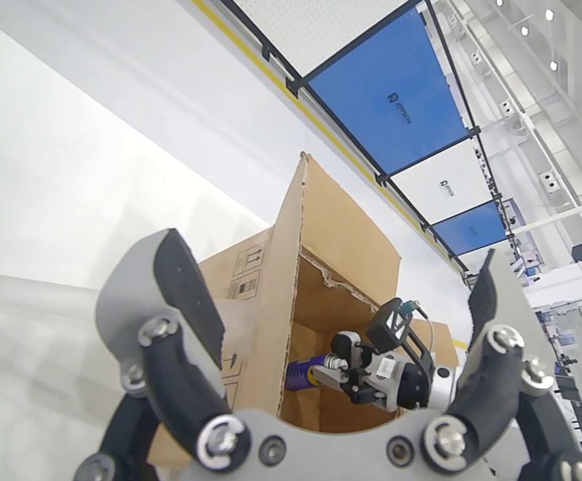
camera to point <23, 145> distance pls 0.35 meters
camera to point <510, 69> distance pls 6.67 meters
camera to point <213, 92> distance pls 1.61 meters
